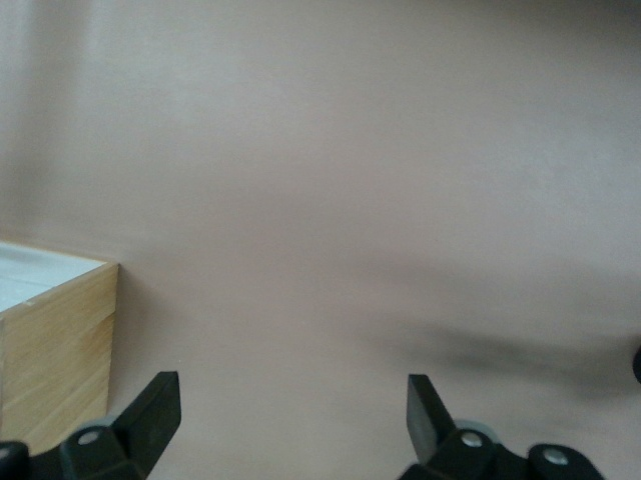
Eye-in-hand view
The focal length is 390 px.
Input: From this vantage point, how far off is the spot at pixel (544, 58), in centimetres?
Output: 47.4 centimetres
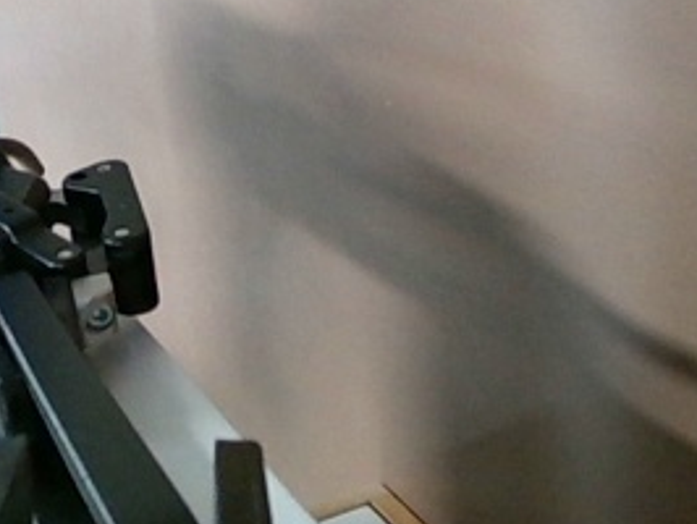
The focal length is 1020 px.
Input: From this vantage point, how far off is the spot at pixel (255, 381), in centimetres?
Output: 63.3 centimetres
